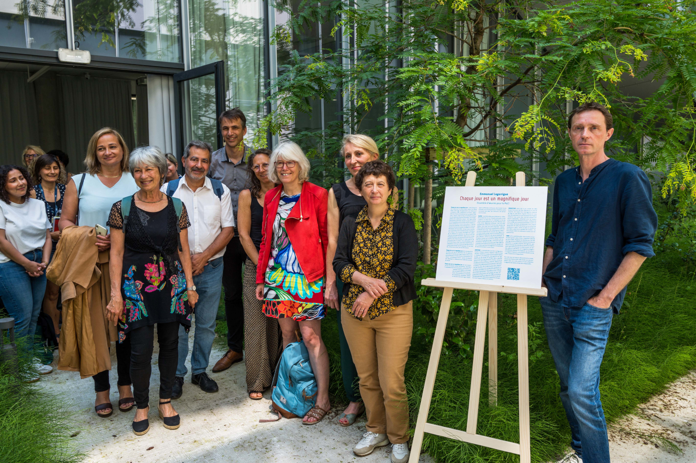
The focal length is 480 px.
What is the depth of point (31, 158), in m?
5.746
